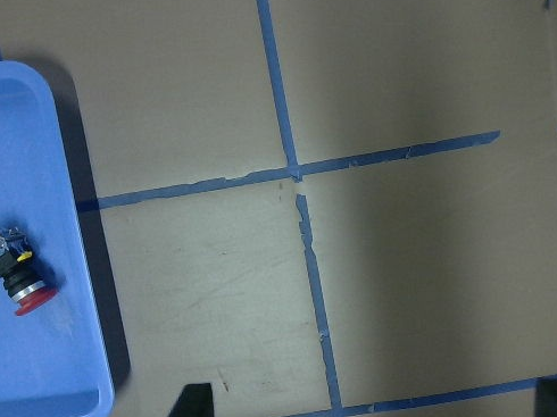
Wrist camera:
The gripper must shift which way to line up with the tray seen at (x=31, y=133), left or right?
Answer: left
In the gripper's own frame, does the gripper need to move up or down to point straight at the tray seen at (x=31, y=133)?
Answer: up
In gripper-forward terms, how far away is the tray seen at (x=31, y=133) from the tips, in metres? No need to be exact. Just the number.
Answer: 0.32
